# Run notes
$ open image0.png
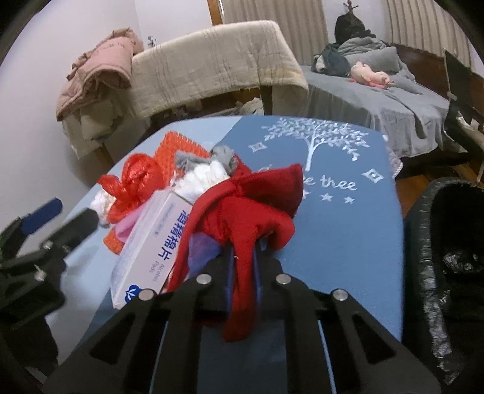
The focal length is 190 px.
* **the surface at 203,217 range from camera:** 129 millimetres
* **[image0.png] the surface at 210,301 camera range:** 67 millimetres
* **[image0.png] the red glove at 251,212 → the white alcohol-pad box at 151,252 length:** 77 millimetres
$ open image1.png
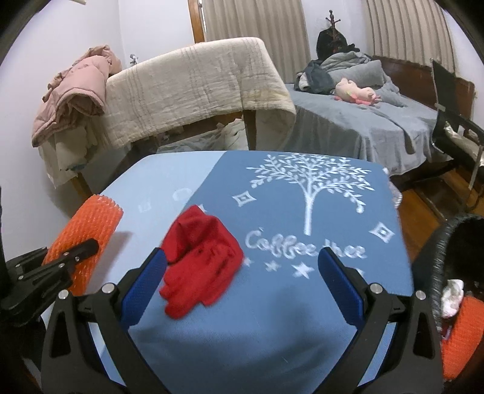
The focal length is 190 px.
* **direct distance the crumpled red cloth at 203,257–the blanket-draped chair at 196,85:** 550 millimetres
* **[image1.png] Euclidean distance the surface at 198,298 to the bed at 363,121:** 837 millimetres
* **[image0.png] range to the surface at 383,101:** 575 millimetres
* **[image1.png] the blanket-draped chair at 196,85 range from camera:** 506 millimetres
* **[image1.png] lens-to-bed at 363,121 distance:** 616 millimetres
